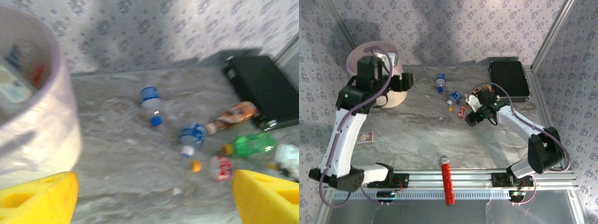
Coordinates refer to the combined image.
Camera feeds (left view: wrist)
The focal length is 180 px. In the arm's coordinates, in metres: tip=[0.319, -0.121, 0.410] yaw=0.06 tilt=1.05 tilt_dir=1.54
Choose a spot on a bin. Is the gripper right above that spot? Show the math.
Bin: at (61, 121)
Spot straight below the gripper: (128, 222)
Gap right in the picture ~ -0.111 m
Gap up in the picture ~ 0.109 m
Picture right, in the arm's axes = (cos(yaw), sin(yaw)) = (cos(0.06), sin(0.06)) = (0.998, 0.060)
Picture up, in the arm's axes = (-sin(yaw), cos(yaw)) = (-0.060, 0.998)
Move = gap right * picture right + gap up * picture up = -0.111 * (0.998, 0.060) + 0.109 * (-0.060, 0.998) = (-0.117, 0.102) m
New position = tip + move = (0.319, -0.121) + (-0.117, 0.102) = (0.202, -0.019) m
Length of the move = sqrt((-0.117)**2 + 0.102**2) = 0.155 m
Lined up (within 0.02 m)? 0.155 >= 0.02, so no
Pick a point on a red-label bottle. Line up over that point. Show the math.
Red-label bottle: at (223, 168)
Spot straight below the gripper: (128, 222)
Gap right in the picture ~ 0.226 m
Gap up in the picture ~ 0.116 m
Picture right, in the arm's axes = (cos(yaw), sin(yaw)) = (cos(0.06), sin(0.06)) = (0.998, 0.060)
Picture up, in the arm's axes = (-sin(yaw), cos(yaw)) = (-0.060, 0.998)
Move = gap right * picture right + gap up * picture up = 0.226 * (0.998, 0.060) + 0.116 * (-0.060, 0.998) = (0.219, 0.129) m
New position = tip + move = (0.319, -0.121) + (0.219, 0.129) = (0.538, 0.008) m
Length of the move = sqrt(0.219**2 + 0.129**2) = 0.254 m
Already lined up (within 0.02 m)? 0.254 >= 0.02, so no
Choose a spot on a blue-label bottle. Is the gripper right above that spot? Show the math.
Blue-label bottle: at (192, 137)
Spot straight below the gripper: (128, 222)
Gap right in the picture ~ 0.152 m
Gap up in the picture ~ 0.195 m
Picture right, in the arm's axes = (cos(yaw), sin(yaw)) = (cos(0.06), sin(0.06)) = (0.998, 0.060)
Picture up, in the arm's axes = (-sin(yaw), cos(yaw)) = (-0.060, 0.998)
Move = gap right * picture right + gap up * picture up = 0.152 * (0.998, 0.060) + 0.195 * (-0.060, 0.998) = (0.140, 0.204) m
New position = tip + move = (0.319, -0.121) + (0.140, 0.204) = (0.459, 0.083) m
Length of the move = sqrt(0.140**2 + 0.204**2) = 0.247 m
Lined up (within 0.02 m)? 0.247 >= 0.02, so no
